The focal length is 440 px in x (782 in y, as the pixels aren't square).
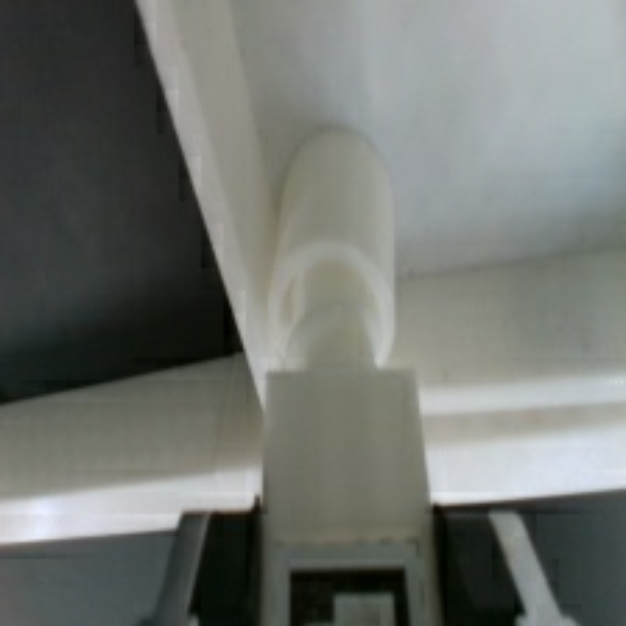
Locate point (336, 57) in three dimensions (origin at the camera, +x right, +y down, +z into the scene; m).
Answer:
(0.005, -0.036, 0.112)

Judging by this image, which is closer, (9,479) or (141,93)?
(141,93)

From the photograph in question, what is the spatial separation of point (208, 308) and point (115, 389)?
0.173ft

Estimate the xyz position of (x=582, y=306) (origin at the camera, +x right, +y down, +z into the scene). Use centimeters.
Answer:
(7.4, 0.0, 12.4)

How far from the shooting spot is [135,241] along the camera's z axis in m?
0.155

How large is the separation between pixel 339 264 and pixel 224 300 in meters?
0.088

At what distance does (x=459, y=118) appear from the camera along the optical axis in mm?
117

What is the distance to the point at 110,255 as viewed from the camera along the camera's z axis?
16.0 centimetres

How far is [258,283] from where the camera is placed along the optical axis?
11.5 cm

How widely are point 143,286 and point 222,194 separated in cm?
8.0

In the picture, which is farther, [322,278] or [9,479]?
[9,479]

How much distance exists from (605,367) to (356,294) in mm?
74

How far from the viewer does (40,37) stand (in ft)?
0.408

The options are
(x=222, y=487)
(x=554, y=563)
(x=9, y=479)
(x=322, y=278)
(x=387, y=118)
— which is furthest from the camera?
(x=554, y=563)

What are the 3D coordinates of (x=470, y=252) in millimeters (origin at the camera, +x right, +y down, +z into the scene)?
(47, -9, 135)

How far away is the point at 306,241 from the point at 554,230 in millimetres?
82

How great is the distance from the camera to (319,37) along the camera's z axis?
11.0 cm

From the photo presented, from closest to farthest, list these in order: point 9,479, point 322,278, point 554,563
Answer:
point 322,278 → point 9,479 → point 554,563

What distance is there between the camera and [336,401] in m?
0.079

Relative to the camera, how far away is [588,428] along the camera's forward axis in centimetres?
12.4

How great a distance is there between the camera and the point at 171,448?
0.166m

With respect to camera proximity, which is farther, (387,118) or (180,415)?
(180,415)

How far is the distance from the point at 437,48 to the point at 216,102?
54mm
